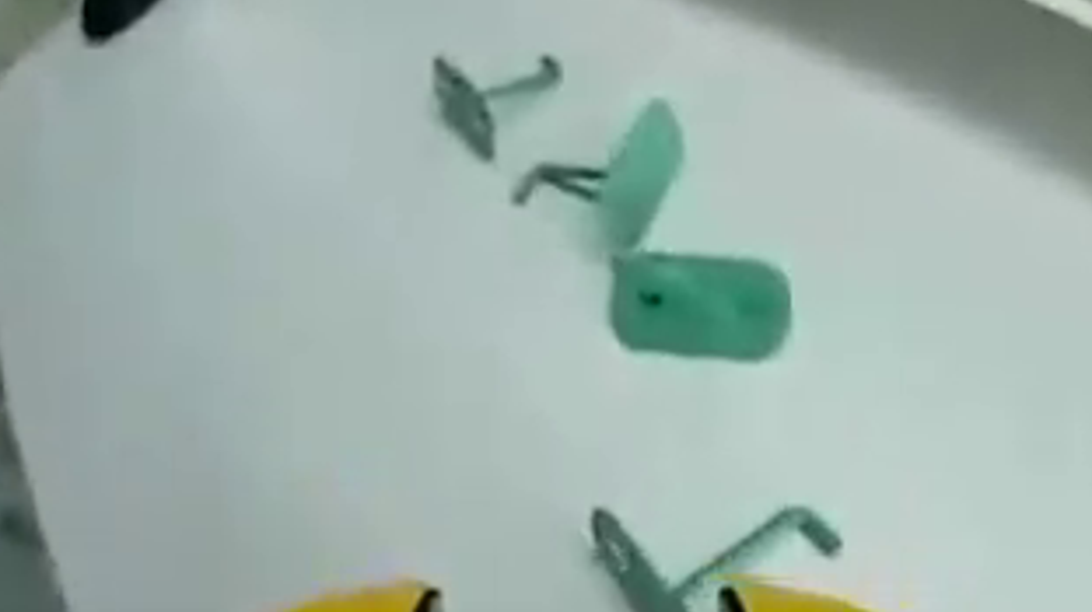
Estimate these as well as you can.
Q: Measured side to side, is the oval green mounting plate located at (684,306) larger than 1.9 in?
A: No
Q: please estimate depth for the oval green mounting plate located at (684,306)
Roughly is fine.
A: About 18 cm from the camera.
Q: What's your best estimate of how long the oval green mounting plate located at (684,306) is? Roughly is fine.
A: 4 cm, roughly.
